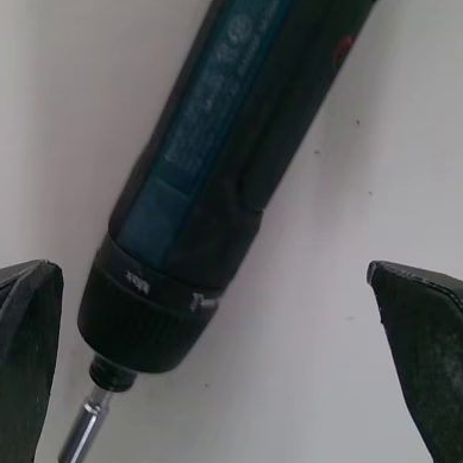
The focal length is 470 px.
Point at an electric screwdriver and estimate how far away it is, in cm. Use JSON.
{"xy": [282, 23], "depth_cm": 10.2}
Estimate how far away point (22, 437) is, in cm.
7.3
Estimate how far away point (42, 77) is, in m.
0.148
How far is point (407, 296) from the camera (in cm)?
8.7
